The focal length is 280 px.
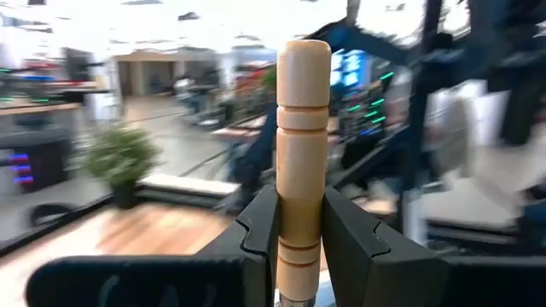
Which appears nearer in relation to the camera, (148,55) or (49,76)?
(49,76)

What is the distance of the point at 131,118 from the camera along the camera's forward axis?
15.935 ft

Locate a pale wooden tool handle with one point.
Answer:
(304, 128)

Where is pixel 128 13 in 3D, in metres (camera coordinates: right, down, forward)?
(-2.483, -2.418, 4.630)

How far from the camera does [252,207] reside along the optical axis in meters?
0.086

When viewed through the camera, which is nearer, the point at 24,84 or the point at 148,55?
the point at 24,84

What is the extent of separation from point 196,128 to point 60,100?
82.88 inches

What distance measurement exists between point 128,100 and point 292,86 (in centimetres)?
550.2

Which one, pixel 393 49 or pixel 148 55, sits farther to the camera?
pixel 148 55

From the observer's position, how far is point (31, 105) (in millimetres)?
3014

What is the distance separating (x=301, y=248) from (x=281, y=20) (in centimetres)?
474.8

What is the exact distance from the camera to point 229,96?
4.908 m

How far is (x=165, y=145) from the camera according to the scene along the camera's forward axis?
4.363 meters

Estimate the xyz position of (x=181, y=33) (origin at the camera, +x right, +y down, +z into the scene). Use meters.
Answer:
(-1.633, -2.131, 4.785)

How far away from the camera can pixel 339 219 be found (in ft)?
0.269

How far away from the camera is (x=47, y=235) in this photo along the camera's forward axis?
22.70 inches

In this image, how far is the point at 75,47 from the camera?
13.367ft

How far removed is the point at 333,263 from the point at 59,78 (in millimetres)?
4800
